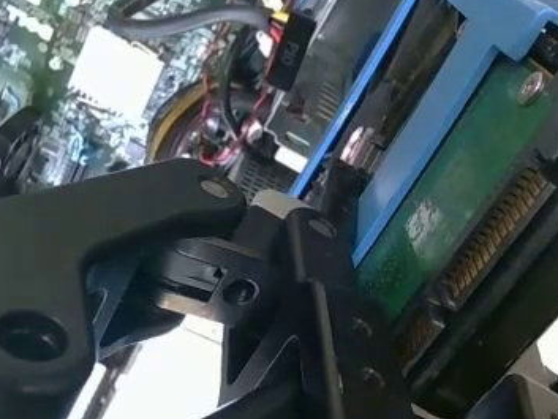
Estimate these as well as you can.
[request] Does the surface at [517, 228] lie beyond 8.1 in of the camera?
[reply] no
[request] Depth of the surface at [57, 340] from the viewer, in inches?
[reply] 2.9 in
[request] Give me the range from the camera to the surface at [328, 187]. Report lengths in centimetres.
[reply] 16.3 cm
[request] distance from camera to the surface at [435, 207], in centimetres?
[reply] 11.8 cm
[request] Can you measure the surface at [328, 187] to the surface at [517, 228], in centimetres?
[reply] 7.1 cm
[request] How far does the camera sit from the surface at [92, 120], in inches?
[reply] 16.4 in
